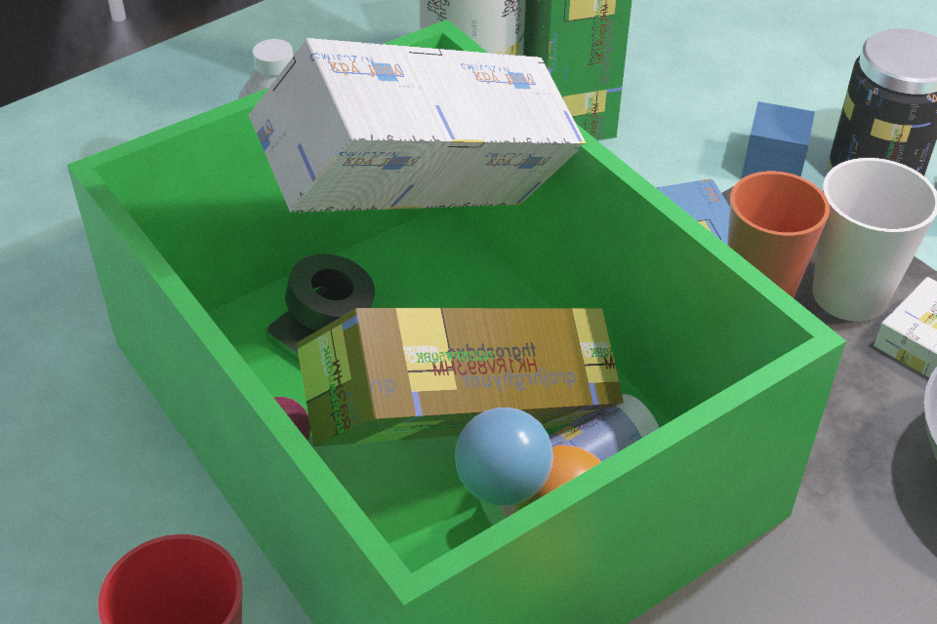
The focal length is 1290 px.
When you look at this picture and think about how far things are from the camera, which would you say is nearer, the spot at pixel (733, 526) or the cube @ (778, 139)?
Looks like the spot at pixel (733, 526).
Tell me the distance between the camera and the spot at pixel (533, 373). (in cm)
Estimated at 80.5 centimetres.
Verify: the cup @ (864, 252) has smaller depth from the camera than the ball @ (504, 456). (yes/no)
No.
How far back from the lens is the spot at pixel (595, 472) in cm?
Depth: 66.5 centimetres.
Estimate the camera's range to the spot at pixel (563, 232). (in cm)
That's 92.1 centimetres.
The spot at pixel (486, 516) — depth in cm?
Roughly 84.7 centimetres from the viewpoint.
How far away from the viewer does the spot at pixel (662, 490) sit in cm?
Maybe 70.5 centimetres.
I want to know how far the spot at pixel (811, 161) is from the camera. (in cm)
Looks like 111.5 centimetres.
